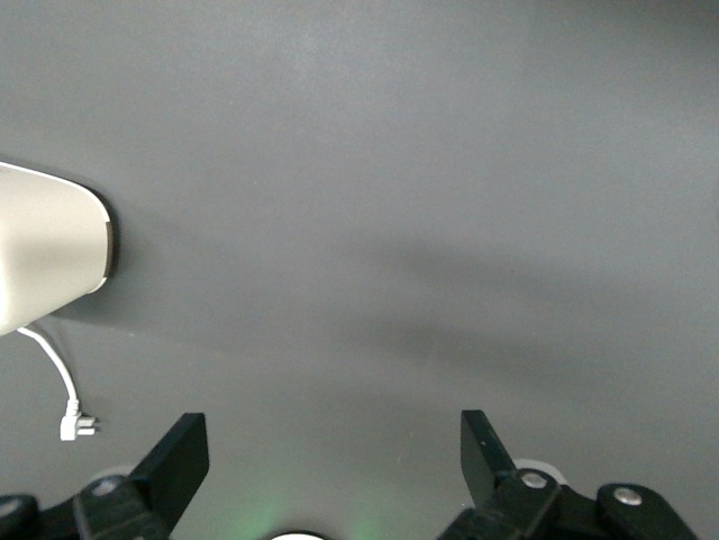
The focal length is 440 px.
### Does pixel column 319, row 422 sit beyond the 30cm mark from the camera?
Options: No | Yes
Yes

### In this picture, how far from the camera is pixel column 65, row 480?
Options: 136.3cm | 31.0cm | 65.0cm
65.0cm

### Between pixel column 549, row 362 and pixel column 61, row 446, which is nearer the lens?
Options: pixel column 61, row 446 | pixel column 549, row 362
pixel column 549, row 362

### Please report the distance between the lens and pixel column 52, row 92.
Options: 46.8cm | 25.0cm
46.8cm

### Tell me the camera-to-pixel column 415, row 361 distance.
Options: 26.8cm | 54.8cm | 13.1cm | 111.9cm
54.8cm

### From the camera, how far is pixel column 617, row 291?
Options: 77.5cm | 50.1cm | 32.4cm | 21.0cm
50.1cm

